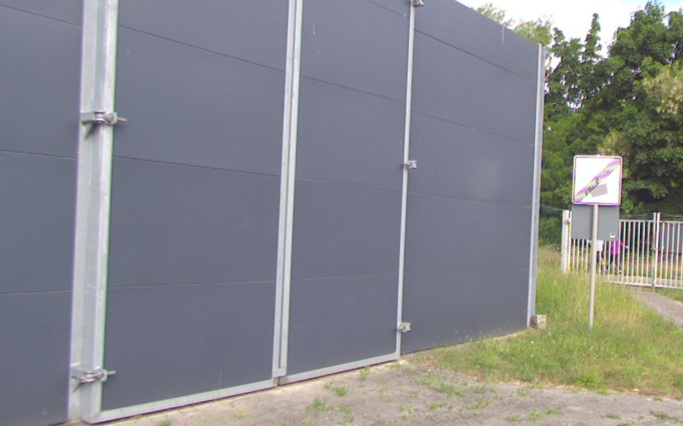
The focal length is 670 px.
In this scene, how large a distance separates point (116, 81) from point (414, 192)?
10.8 feet

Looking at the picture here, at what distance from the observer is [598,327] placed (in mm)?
8480

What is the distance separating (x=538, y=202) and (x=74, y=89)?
6.19 m

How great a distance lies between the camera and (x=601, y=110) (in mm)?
37753

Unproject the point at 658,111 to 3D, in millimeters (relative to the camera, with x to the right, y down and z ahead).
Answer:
(13323, -4127, 26994)

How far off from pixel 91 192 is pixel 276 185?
54.7 inches

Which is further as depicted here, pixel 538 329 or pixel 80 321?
pixel 538 329

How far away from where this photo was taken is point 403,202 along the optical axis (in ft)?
21.4

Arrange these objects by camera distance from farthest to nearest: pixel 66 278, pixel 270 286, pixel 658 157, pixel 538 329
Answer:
pixel 658 157 > pixel 538 329 > pixel 270 286 > pixel 66 278

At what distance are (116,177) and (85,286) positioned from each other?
705 millimetres

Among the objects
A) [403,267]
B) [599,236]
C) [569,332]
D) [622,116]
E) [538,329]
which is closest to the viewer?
[403,267]

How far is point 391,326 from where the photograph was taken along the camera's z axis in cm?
646

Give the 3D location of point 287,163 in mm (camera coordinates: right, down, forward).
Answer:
(-418, -378, 5479)

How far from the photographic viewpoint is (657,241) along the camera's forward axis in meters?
17.2

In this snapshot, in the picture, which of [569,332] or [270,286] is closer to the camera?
[270,286]

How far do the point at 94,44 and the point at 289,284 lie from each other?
219 centimetres

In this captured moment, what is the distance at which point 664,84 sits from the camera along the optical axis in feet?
85.4

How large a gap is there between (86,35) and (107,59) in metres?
0.19

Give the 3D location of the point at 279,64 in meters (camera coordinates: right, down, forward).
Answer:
(-0.47, -1.11, 5.36)

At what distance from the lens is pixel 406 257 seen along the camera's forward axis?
6.81 metres

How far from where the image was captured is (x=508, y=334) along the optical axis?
8.10m

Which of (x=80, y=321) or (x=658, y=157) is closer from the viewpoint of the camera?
(x=80, y=321)

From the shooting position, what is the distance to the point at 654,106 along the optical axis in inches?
1055
